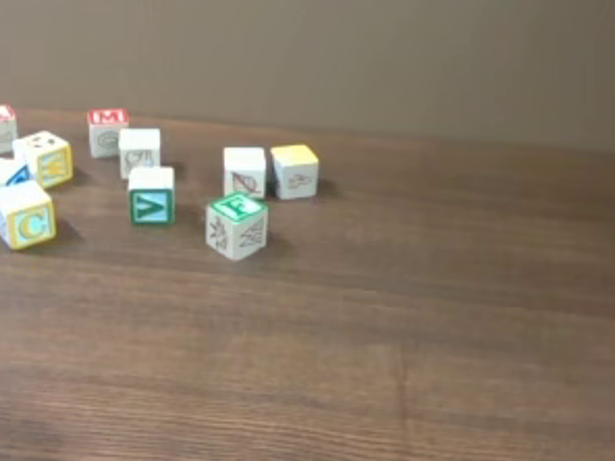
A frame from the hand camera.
<question>Check whether the width of the green-faced cube at (x=237, y=212) is under 2.3 cm. Write 1 for yes and 0 for no.</question>
<answer>0</answer>
